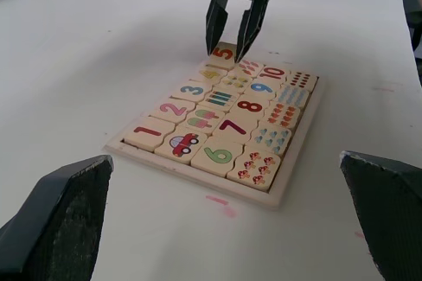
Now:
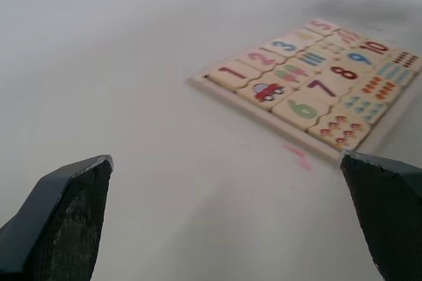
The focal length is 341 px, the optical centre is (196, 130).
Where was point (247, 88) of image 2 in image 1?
[164, 145]
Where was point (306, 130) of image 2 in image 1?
[225, 175]
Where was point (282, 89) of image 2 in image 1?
[197, 138]
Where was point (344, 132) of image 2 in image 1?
[259, 169]
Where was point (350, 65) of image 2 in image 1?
[254, 97]
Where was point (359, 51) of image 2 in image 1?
[260, 80]
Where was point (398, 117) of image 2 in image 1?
[302, 140]
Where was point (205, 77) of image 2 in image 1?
[122, 141]
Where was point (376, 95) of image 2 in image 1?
[281, 123]
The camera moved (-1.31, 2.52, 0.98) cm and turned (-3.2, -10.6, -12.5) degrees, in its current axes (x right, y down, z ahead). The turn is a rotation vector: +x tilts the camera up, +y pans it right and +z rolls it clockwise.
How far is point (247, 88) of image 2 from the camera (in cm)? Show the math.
In image 1: (164, 145)
Lens distortion: small
Without the rotation = (164, 145) rotated by (3.2, 10.6, 12.5) degrees = (226, 126)
Disparity in y = 126 - 88 = 38 px
Pixels from centre = 126 - 130 = -4 px
Depth = (focal length * move down - pixels from centre * move ahead) / disparity = (341 * 2.52 - (-4) * 0.98) / 38 = (859.32 - (-3.92)) / 38 = 863.24 / 38 = 22.7 cm
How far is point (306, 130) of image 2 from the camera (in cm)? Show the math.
In image 1: (225, 175)
Lens distortion: small
Without the rotation = (225, 175) rotated by (3.2, 10.6, 12.5) degrees = (281, 169)
Disparity in y = 169 - 130 = 39 px
Pixels from centre = 169 - 130 = 39 px
Depth = (focal length * move down - pixels from centre * move ahead) / disparity = (341 * 2.52 - 39 * 0.98) / 39 = (859.32 - 38.22) / 39 = 821.1 / 39 = 21.1 cm
